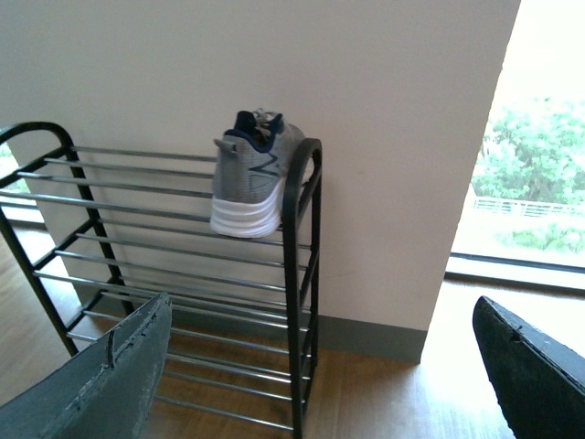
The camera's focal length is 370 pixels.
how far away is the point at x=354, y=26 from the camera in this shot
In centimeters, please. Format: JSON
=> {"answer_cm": 50.9}
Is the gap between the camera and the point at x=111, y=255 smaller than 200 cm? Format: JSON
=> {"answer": true}
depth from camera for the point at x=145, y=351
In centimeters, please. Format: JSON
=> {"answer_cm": 8.3}
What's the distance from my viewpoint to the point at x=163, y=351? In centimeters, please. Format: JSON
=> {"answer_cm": 9.3}
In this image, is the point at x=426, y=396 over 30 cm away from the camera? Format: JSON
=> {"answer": true}
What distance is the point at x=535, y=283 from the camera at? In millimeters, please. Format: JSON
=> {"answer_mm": 1105}
